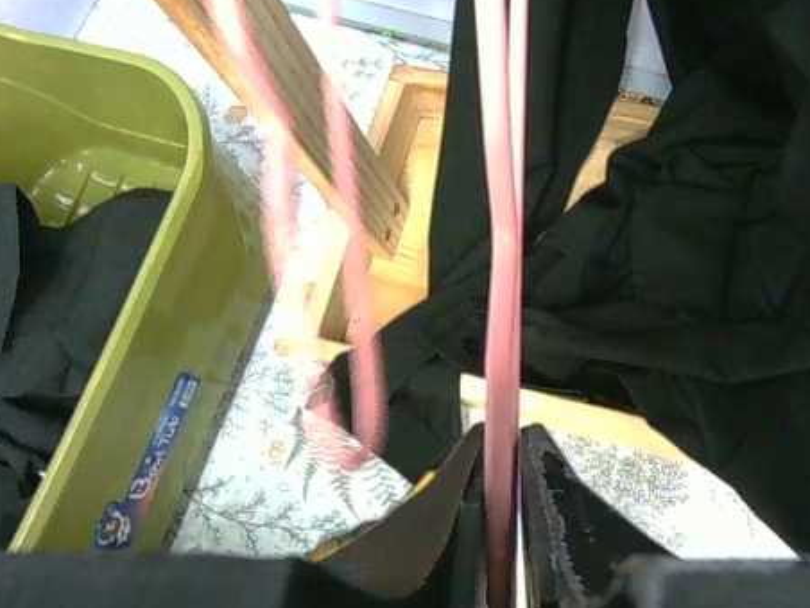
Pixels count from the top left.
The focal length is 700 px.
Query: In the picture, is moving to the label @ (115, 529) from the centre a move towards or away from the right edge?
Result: away from
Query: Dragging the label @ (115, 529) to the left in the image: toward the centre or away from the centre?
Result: away from the centre
